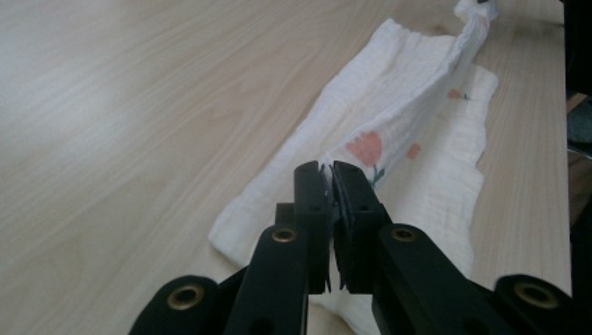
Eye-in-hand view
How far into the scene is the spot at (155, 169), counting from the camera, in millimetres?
The spot at (155, 169) sits about 202 millimetres away.
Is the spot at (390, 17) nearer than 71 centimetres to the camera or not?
yep
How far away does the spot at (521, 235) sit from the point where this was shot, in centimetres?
19 centimetres, roughly.
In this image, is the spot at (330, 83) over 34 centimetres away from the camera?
nope
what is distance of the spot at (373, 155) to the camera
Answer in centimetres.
Approximately 18 centimetres.
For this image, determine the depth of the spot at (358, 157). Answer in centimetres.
The camera is 18 centimetres from the spot at (358, 157).
